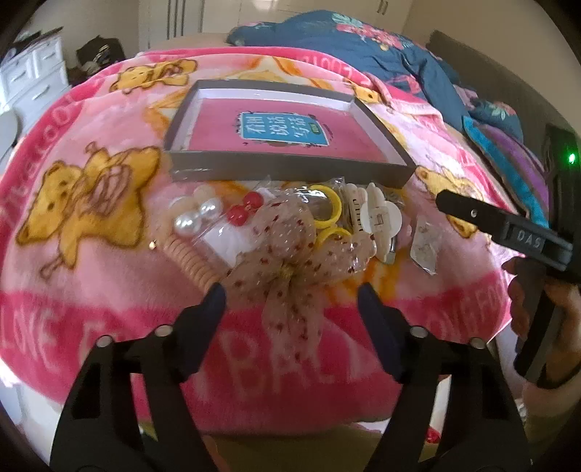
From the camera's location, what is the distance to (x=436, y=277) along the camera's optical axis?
0.661 feet

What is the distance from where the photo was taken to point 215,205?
167 mm

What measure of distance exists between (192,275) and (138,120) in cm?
28.3

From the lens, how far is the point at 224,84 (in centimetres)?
31.4

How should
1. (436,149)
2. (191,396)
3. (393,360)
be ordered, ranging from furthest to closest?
1. (436,149)
2. (191,396)
3. (393,360)

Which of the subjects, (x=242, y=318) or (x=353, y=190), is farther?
(x=353, y=190)

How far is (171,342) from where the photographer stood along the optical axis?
0.07m

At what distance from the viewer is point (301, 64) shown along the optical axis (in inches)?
18.37

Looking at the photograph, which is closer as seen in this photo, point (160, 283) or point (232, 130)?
point (160, 283)

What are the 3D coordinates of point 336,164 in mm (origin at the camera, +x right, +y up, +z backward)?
(49, 71, -228)

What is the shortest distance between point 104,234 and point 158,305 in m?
0.09

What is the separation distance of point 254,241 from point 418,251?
16.3 centimetres

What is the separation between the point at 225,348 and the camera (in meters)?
0.13

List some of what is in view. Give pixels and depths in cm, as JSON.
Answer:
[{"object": "shallow grey cardboard tray", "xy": [291, 171], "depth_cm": 22.8}]

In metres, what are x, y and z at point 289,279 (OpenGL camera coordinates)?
(0.000, -0.031, -0.146)

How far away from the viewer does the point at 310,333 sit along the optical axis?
12.8 centimetres

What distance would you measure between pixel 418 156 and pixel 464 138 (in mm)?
500

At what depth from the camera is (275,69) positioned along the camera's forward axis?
18.36 inches
